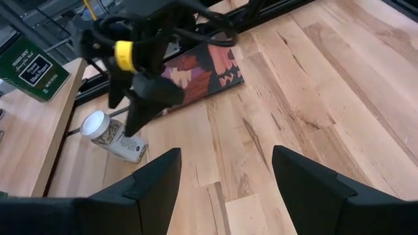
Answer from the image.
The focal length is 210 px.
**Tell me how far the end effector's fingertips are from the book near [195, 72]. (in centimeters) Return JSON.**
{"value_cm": 35.5}

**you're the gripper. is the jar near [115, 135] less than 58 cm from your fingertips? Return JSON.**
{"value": true}

